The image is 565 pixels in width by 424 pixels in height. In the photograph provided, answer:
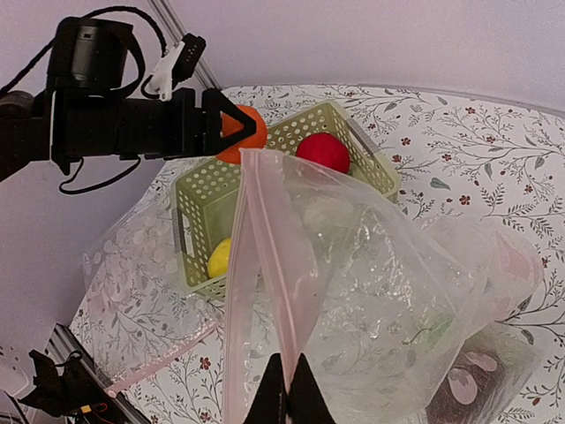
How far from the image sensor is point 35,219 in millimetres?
460

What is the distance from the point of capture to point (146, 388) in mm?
374

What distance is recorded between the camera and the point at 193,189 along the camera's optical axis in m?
0.492

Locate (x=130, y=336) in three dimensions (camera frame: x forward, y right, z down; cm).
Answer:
(43.5, -26.0, 21.3)

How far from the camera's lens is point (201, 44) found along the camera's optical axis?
28.8 centimetres

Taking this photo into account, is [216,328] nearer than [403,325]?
No

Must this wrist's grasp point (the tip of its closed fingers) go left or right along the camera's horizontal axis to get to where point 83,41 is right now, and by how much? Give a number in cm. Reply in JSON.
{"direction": "left", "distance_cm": 16.1}

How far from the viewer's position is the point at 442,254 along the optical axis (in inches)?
12.90

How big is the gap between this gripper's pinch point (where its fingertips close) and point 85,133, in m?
0.238

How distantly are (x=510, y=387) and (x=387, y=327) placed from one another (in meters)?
0.169

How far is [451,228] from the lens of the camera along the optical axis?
347 mm

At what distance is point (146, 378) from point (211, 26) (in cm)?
73.0

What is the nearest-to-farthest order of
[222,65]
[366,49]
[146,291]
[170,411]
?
[170,411] → [146,291] → [366,49] → [222,65]

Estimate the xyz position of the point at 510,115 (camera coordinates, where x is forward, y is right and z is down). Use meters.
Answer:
(0.406, 0.399, -0.167)

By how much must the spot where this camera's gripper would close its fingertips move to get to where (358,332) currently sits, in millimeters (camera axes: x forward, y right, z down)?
(198, 78, 76)

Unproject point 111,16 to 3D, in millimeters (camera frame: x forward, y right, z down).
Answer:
(493, -380, -428)

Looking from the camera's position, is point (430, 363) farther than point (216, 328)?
No

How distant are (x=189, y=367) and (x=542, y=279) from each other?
1.593ft

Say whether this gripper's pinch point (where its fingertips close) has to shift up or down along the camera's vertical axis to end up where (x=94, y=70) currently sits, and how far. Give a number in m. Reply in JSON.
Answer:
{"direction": "up", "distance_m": 0.165}

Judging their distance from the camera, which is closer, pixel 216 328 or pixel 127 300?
pixel 216 328

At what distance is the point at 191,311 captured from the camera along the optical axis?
16.67 inches

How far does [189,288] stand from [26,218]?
16.16 inches

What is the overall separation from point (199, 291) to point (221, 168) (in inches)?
8.24

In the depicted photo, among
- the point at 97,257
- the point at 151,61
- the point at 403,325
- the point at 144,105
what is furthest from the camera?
the point at 151,61

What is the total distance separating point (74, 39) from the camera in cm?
17.3

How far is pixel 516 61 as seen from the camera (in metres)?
0.370

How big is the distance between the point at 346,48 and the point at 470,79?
25.2 cm
